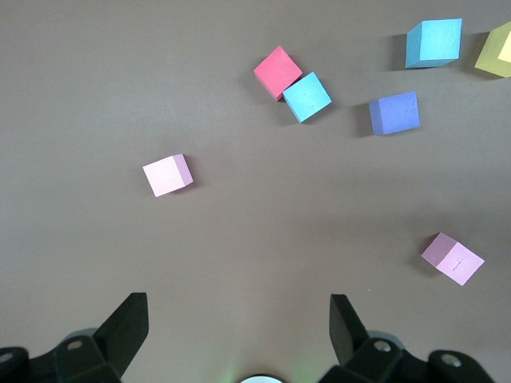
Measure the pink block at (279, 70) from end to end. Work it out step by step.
Real size: about 6.3 cm
Endpoints: (263, 85), (292, 61)
Size in the image = sqrt((292 - 263)^2 + (85 - 61)^2) = 38 px
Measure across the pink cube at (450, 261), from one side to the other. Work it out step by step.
Real size: about 6.0 cm
Endpoints: (443, 272), (462, 245)
Size in the image = sqrt((462 - 443)^2 + (272 - 245)^2) = 33 px
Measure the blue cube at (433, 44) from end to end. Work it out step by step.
Real size: about 7.1 cm
Endpoints: (433, 20), (433, 66)
Size in the image = 66 - 20 = 46 px
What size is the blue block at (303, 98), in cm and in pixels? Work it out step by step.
Real size: about 6.2 cm
Endpoints: (290, 107), (321, 87)
Size in the image = sqrt((321 - 290)^2 + (107 - 87)^2) = 37 px
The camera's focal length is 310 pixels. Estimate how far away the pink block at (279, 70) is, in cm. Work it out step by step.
Distance from the camera = focal length * real size / size in the image = 310 * 6.3 / 38 = 51.4 cm
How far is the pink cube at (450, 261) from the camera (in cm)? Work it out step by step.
Distance from the camera = focal length * real size / size in the image = 310 * 6.0 / 33 = 56.4 cm
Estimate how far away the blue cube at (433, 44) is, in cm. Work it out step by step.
Distance from the camera = focal length * real size / size in the image = 310 * 7.1 / 46 = 47.8 cm
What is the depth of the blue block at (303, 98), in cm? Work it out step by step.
Distance from the camera = focal length * real size / size in the image = 310 * 6.2 / 37 = 51.9 cm
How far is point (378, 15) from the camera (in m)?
0.54
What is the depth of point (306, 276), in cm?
64.2
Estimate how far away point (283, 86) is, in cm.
52.0
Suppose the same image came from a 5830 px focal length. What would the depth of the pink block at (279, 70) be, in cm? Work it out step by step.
Distance from the camera = focal length * real size / size in the image = 5830 * 6.3 / 38 = 966.6 cm
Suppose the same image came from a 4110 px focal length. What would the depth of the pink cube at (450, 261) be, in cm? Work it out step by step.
Distance from the camera = focal length * real size / size in the image = 4110 * 6.0 / 33 = 747.3 cm
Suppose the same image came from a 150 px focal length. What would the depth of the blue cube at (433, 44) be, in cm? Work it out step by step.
Distance from the camera = focal length * real size / size in the image = 150 * 7.1 / 46 = 23.2 cm
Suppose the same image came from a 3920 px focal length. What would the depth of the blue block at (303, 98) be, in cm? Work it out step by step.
Distance from the camera = focal length * real size / size in the image = 3920 * 6.2 / 37 = 656.9 cm
